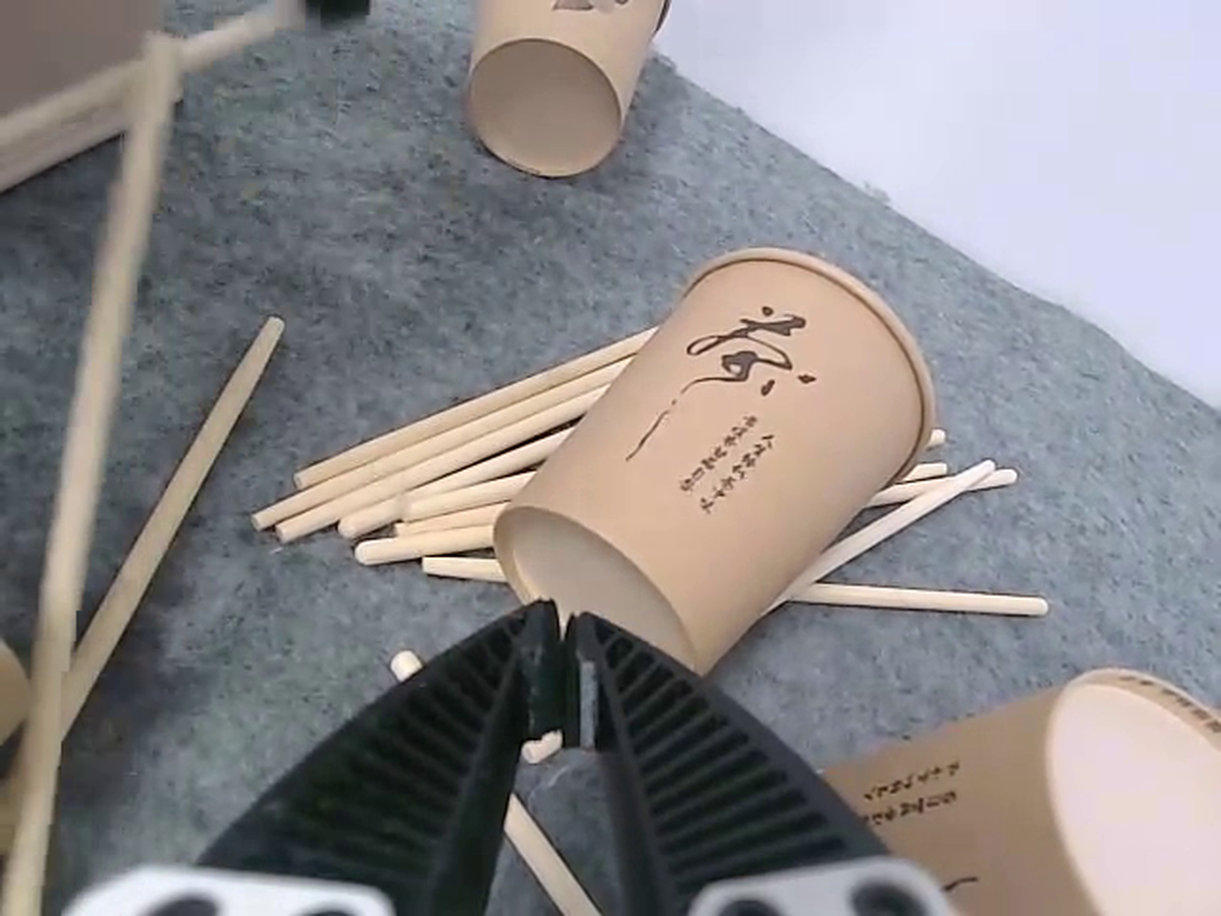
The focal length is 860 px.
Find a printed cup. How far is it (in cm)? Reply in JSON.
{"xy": [735, 449], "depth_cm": 16.9}
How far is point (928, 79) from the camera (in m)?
0.369
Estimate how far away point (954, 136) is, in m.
0.376
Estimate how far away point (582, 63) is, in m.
0.280
